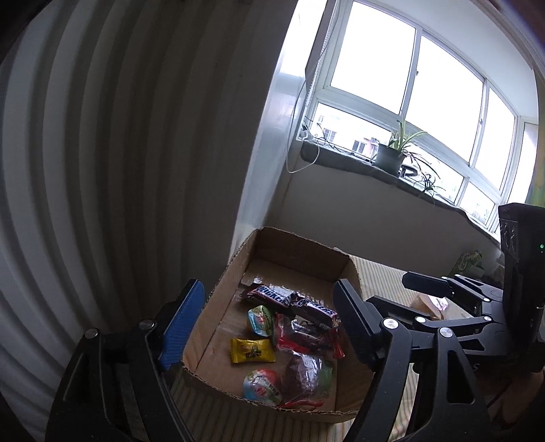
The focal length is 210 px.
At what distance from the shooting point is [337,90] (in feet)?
4.043

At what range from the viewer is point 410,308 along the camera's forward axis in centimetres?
11.3

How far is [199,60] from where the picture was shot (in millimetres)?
145

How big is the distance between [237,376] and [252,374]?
25 mm

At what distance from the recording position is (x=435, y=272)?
2.863 ft

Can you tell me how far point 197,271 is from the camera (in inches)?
9.85

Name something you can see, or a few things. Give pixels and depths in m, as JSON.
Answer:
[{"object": "yellow candy packet", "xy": [252, 350], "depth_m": 0.192}]

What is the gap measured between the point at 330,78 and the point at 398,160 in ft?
2.947

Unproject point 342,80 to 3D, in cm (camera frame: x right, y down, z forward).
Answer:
(54.5, -108.0, 120.6)

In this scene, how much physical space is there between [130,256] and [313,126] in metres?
1.505

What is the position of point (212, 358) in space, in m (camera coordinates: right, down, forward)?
(-0.059, 0.137, 0.181)

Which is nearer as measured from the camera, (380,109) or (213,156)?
(213,156)

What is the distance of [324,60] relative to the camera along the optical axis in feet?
3.705

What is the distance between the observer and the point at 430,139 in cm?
121.6

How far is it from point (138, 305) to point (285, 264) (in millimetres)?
268

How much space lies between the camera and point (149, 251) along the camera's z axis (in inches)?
10.13

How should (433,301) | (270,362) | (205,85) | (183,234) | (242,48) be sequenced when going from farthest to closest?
(433,301) → (183,234) → (270,362) → (205,85) → (242,48)

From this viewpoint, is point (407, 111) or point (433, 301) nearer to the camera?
point (433, 301)
